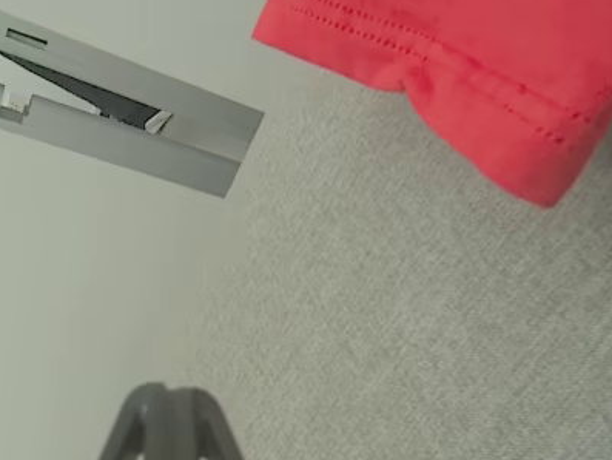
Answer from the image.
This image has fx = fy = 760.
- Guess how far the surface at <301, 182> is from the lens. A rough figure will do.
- roughly 34 centimeters
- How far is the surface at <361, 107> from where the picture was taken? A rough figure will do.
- roughly 31 centimeters
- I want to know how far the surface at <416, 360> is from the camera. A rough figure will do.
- roughly 23 centimeters
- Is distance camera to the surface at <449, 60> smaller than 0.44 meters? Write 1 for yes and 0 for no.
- 1
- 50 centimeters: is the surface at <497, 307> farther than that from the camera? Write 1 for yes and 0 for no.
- 0
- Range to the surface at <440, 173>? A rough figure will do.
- roughly 25 centimeters
